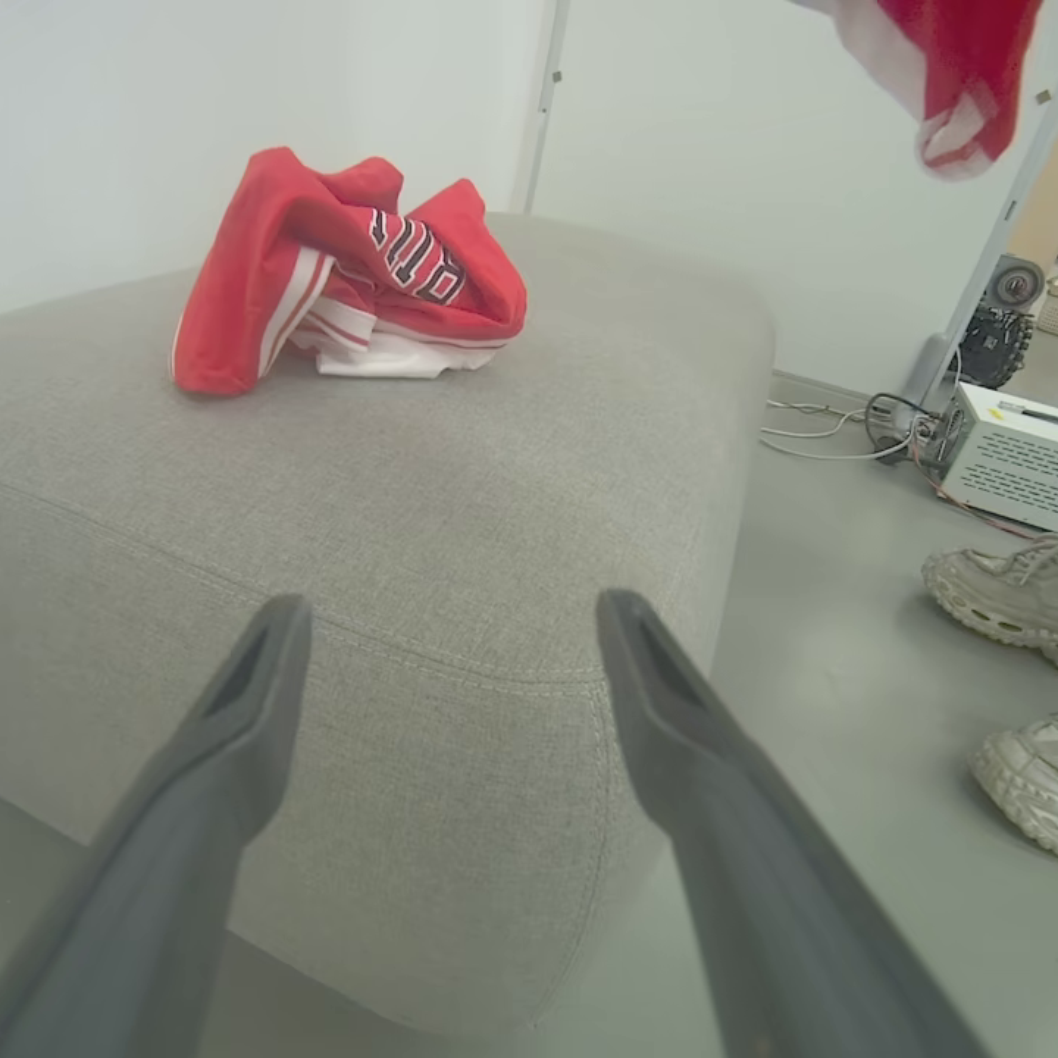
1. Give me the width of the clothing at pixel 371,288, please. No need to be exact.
11 centimetres
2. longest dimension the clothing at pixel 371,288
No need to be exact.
18 centimetres
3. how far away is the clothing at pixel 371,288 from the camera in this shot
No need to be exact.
42 centimetres
